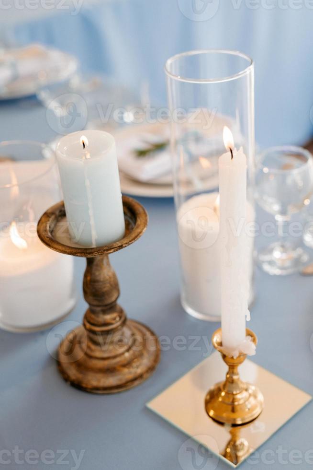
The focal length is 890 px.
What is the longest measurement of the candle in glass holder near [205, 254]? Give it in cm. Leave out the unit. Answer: 14
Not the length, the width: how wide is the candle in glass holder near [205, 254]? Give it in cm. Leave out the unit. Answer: 8
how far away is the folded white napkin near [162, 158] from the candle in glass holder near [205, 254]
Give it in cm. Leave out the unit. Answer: 30
